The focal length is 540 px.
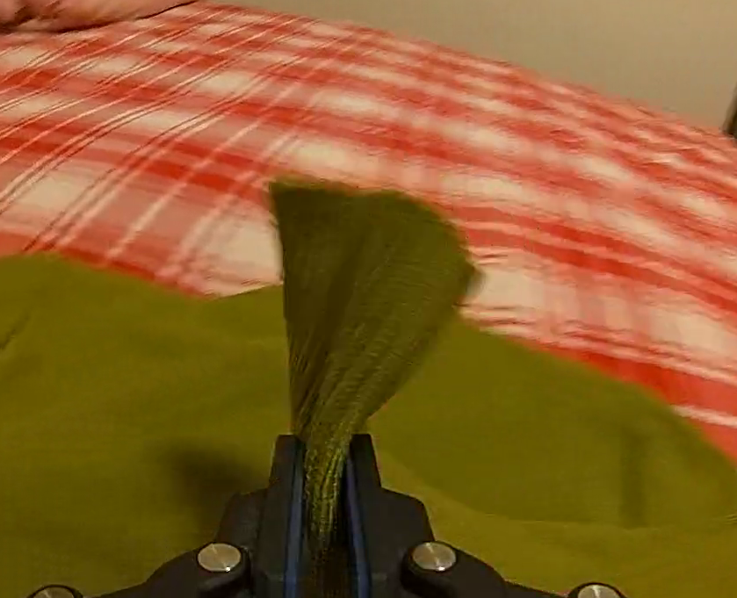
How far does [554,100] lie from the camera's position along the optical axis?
2.843 feet

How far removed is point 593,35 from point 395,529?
2019mm

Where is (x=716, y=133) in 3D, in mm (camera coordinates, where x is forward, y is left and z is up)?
(1116, -892, 419)

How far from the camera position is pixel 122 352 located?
0.748 ft

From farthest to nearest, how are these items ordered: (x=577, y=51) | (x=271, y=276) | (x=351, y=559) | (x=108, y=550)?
1. (x=577, y=51)
2. (x=271, y=276)
3. (x=108, y=550)
4. (x=351, y=559)

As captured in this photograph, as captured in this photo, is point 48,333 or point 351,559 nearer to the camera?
point 351,559

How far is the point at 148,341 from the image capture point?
238 mm

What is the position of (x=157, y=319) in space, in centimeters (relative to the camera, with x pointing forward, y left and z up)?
(25.3, 10.4, -1.0)

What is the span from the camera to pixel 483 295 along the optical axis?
1.068 feet

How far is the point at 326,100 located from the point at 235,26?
1.455 ft

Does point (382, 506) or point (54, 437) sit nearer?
point (382, 506)

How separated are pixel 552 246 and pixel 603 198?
0.17m

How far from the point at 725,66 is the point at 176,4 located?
6.511 feet

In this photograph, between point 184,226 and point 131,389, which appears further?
point 184,226

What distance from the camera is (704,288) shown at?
1.325 ft

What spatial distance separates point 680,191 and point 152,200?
0.62 m

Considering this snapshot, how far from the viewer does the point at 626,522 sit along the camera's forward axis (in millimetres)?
196

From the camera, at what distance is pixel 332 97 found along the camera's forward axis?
1.938 ft

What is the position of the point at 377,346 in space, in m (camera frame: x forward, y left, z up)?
(0.107, -0.002, -0.009)

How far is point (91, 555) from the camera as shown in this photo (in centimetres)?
14.8

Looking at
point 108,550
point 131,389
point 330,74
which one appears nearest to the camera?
point 108,550

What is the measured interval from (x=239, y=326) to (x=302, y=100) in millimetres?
384

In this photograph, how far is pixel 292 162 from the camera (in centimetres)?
43.4
